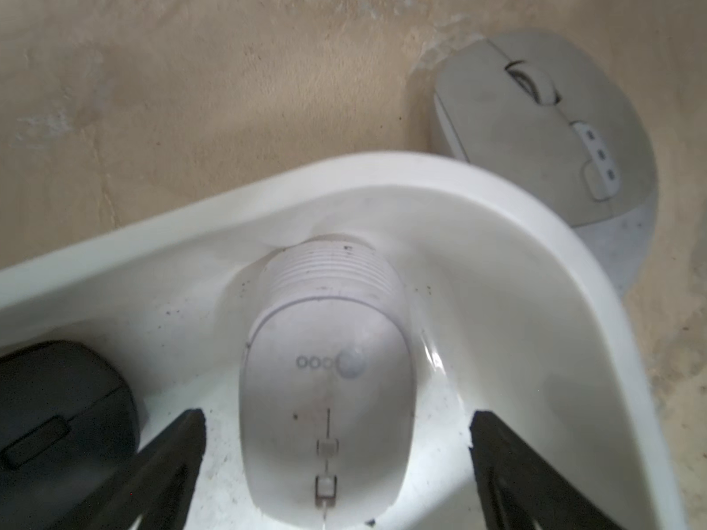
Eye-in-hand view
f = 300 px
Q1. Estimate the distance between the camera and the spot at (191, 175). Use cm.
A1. 10.4 cm

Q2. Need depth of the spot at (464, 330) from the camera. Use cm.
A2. 11.9 cm

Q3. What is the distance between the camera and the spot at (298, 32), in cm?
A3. 10.2 cm

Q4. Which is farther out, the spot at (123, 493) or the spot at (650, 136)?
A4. The spot at (650, 136)

